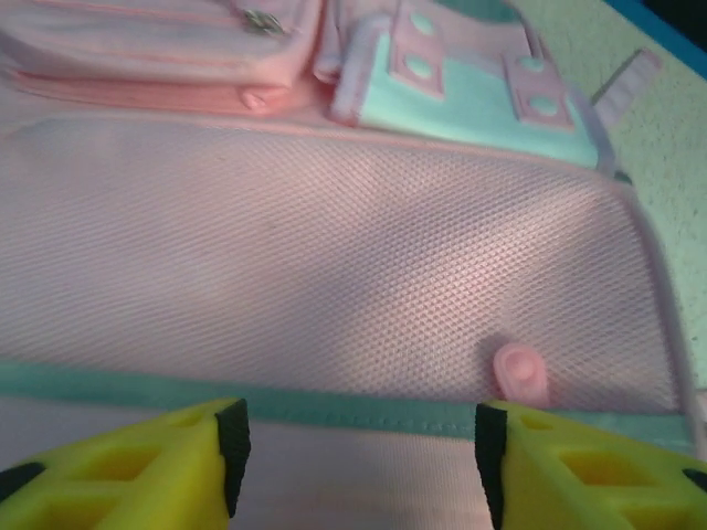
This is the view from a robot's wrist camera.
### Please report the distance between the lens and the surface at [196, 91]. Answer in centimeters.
15.9 centimeters

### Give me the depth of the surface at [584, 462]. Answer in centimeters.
6.8 centimeters

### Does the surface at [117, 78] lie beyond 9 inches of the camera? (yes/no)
no

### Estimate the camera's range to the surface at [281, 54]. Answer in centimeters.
16.1 centimeters

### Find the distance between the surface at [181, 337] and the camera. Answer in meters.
0.123 meters

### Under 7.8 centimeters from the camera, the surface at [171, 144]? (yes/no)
no

